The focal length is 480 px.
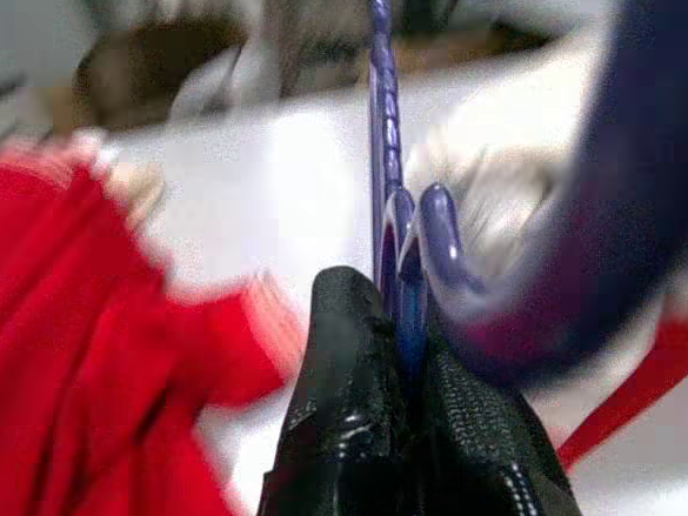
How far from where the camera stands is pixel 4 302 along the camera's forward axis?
23.4 centimetres

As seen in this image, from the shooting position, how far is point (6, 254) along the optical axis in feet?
0.819

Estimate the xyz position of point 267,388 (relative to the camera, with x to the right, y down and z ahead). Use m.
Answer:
(-0.040, 0.068, 0.252)

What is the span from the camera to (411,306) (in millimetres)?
77

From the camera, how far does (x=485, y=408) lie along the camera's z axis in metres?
0.063

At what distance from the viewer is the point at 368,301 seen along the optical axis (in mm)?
79

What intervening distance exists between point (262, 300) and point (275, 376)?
64mm

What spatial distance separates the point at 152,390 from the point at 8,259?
10.2 centimetres

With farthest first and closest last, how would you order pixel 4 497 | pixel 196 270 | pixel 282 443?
pixel 196 270
pixel 4 497
pixel 282 443

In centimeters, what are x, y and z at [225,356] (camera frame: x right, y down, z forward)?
(-6.4, 5.3, 25.8)

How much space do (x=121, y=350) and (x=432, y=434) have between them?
0.230 metres

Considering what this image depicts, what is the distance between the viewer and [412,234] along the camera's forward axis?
0.246ft

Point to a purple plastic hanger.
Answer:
[382, 151]

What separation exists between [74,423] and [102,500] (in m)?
0.037

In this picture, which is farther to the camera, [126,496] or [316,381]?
[126,496]

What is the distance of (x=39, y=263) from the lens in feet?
0.843

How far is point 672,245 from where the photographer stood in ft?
0.168

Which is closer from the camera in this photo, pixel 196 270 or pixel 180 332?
pixel 180 332
